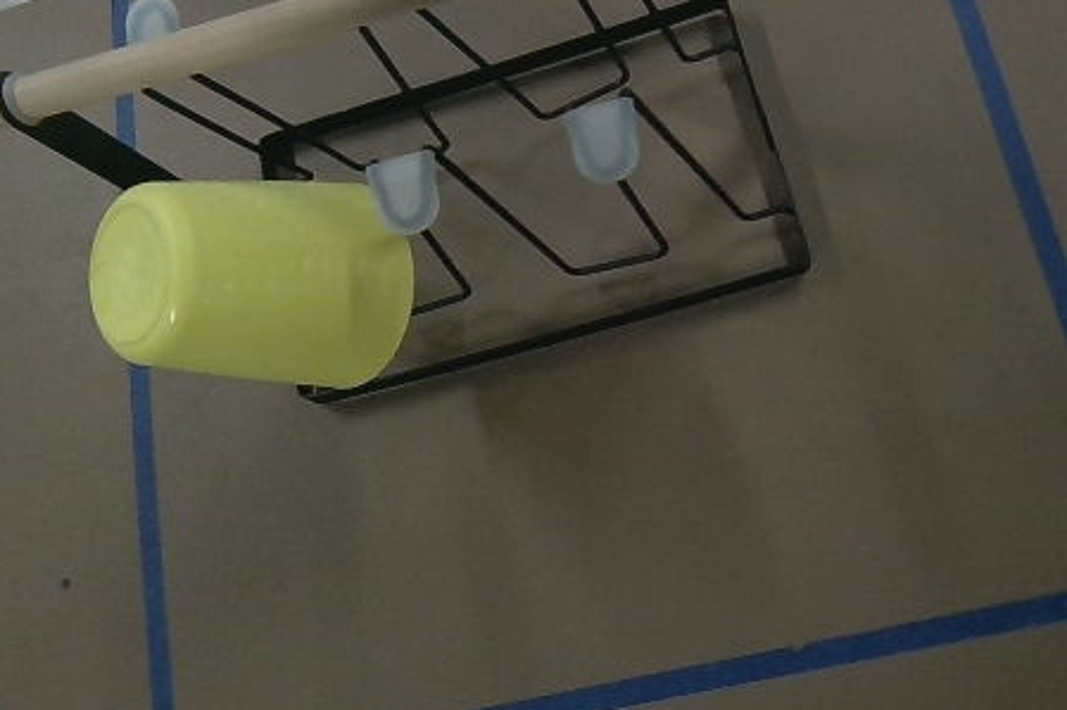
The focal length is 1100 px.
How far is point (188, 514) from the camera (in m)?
0.492
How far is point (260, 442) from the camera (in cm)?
49.3
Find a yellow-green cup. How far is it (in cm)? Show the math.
Position in the image: (260, 281)
Endpoints: (93, 284), (412, 284)
Size in pixels = 412 − 93 = 319 px
Real size ≈ 10.1 cm
Depth = focal length × real size ÷ size in pixels = 1100 × 10.1 ÷ 319 = 34.8 cm
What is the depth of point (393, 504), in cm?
47.2
